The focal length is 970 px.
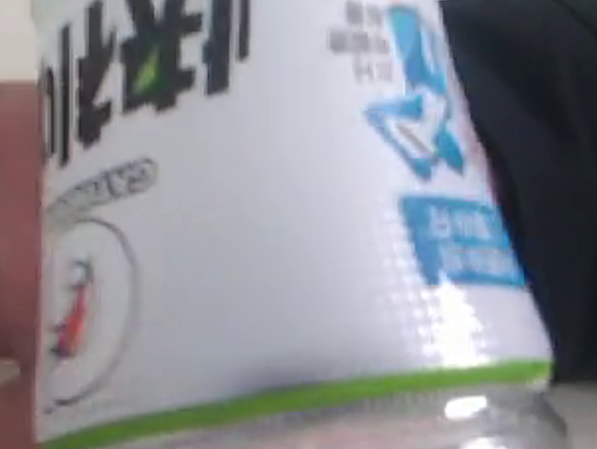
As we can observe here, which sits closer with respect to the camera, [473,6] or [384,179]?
[384,179]

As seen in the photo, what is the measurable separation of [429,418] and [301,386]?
0.014m

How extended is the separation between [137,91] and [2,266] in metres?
0.063

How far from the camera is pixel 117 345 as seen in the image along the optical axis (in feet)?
0.310

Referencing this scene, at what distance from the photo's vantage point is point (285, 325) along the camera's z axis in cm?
9.0

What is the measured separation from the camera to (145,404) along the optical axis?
92 mm

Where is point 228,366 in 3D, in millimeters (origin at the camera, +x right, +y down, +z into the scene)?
(-7, 13, 90)

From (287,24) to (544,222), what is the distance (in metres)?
0.125

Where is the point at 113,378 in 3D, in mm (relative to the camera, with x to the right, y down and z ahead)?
(-18, 15, 94)

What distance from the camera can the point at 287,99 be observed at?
0.096 m

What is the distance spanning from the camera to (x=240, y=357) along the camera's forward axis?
0.295ft

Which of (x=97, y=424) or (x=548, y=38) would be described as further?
(x=548, y=38)

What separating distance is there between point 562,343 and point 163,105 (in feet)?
0.493

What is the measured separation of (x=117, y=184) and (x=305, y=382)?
1.10 inches

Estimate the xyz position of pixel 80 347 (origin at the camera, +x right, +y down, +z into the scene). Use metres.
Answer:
(-0.022, 0.012, 0.097)

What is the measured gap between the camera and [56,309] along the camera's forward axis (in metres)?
0.101

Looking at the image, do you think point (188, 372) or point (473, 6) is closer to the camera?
point (188, 372)

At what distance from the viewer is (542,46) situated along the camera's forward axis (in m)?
0.224

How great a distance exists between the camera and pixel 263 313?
0.297ft

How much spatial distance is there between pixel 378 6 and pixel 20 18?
0.173 metres

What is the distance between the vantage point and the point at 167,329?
9.2cm
